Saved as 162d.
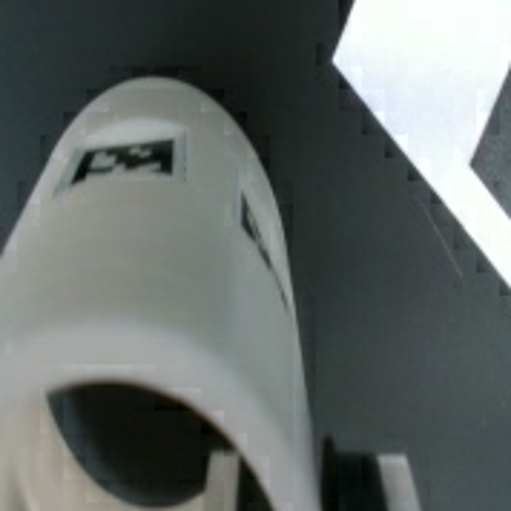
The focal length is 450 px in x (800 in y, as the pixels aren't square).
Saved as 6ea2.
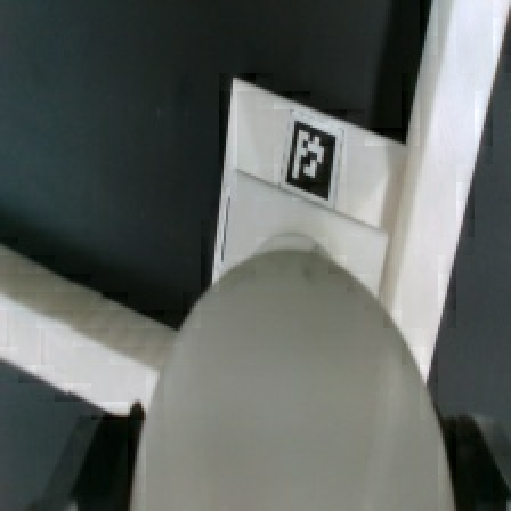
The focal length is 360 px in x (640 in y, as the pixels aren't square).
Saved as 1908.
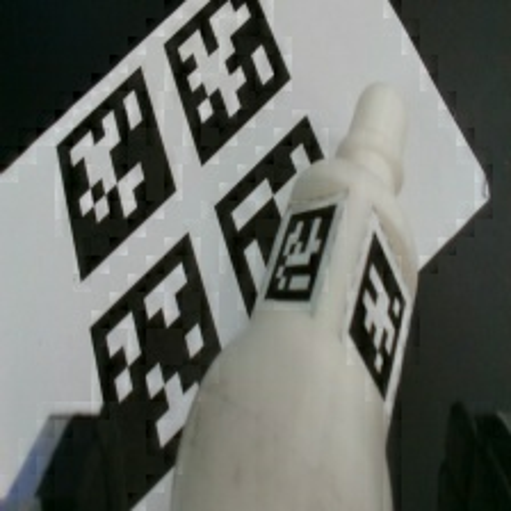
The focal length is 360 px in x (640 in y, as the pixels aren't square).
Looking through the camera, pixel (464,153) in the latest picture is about 15 cm away.
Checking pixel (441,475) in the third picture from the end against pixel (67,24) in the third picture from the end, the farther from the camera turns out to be pixel (441,475) in the third picture from the end.
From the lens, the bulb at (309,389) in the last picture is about 8 cm away.
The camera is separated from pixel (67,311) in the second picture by 20 cm.
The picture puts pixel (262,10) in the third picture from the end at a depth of 15 cm.
